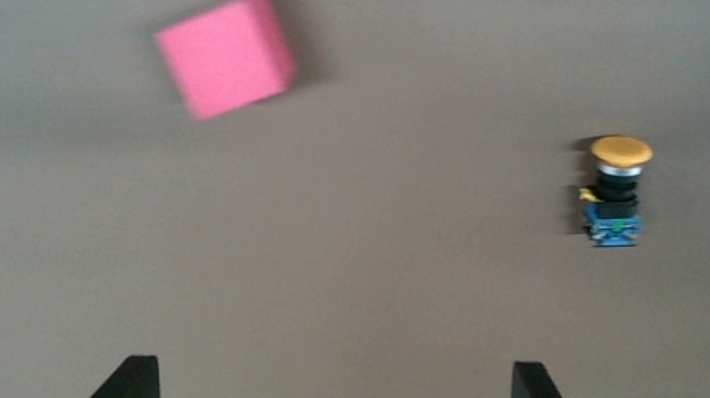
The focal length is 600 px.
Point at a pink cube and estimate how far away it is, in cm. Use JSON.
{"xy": [226, 54], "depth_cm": 36.4}
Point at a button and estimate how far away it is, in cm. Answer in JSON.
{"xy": [616, 193], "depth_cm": 43.2}
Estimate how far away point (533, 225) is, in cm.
47.6
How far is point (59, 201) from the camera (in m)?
0.473
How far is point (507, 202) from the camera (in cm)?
46.8
